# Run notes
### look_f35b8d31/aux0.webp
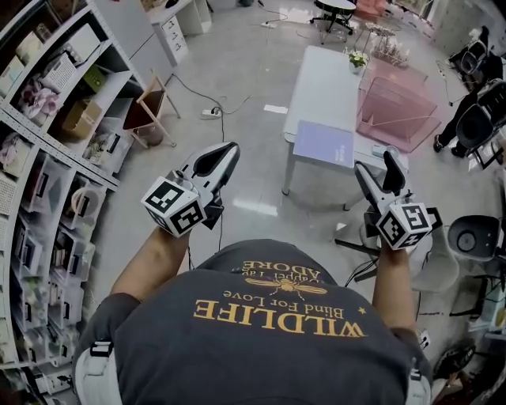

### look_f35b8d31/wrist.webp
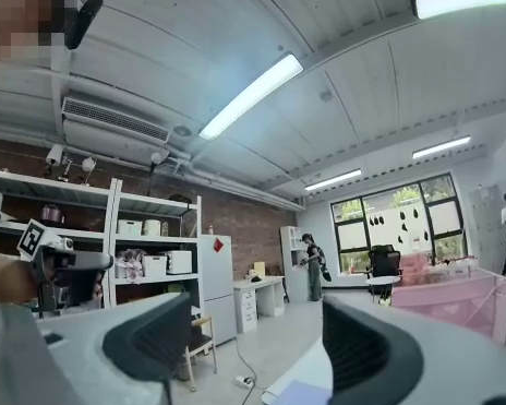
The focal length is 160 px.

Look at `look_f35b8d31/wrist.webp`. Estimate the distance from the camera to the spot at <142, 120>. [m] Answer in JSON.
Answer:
{"estimate_m": 1.6}
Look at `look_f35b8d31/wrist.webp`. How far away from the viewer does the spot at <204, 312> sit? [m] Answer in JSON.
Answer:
{"estimate_m": 1.7}
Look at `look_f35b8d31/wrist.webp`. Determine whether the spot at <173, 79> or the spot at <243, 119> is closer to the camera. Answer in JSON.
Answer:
{"estimate": "spot at <173, 79>"}
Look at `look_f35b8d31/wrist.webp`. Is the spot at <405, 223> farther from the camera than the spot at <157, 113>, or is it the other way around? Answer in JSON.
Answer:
{"estimate": "spot at <405, 223>"}
